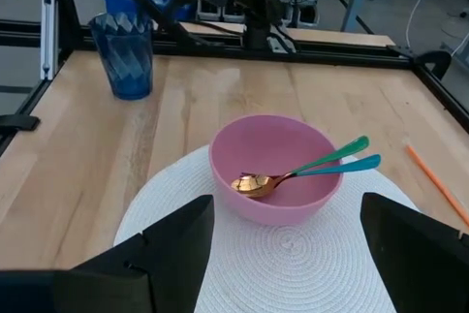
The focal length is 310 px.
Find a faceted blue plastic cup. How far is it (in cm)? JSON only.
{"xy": [120, 30], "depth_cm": 48.3}
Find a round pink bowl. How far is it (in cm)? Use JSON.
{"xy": [265, 144], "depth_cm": 41.3}
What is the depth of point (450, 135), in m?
0.547
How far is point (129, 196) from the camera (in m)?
0.375
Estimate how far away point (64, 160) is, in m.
0.402
